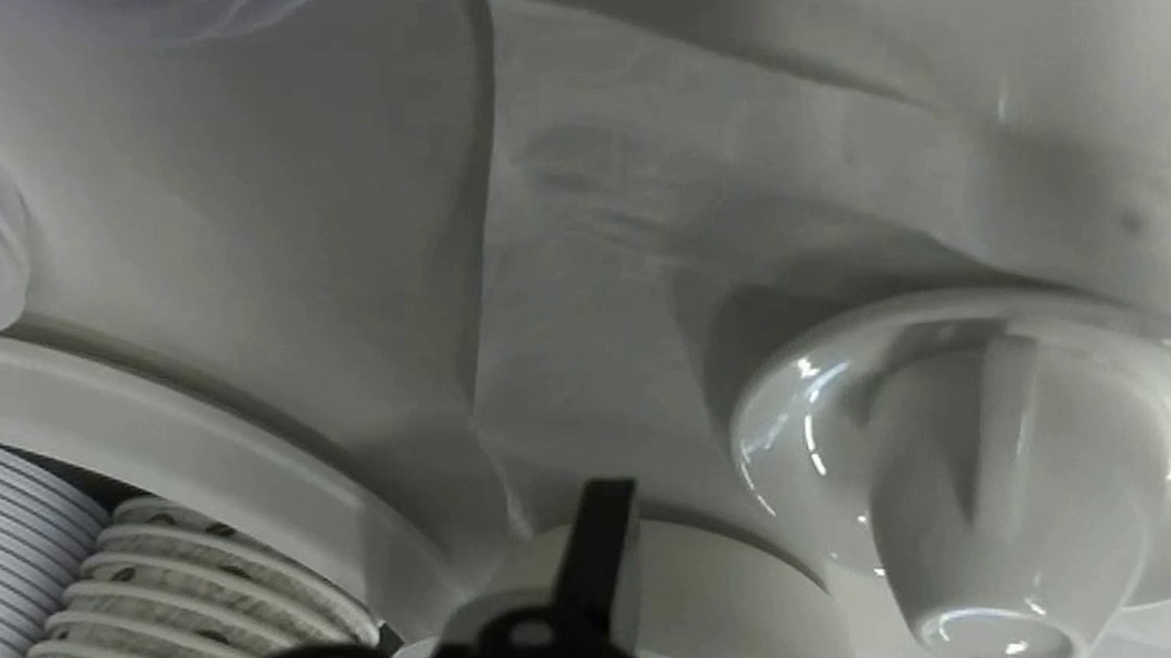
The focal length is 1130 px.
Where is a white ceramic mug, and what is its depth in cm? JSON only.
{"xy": [1017, 431], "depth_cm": 21.5}
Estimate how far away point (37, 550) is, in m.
0.33
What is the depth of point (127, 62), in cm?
21.4
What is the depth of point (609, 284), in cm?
23.8
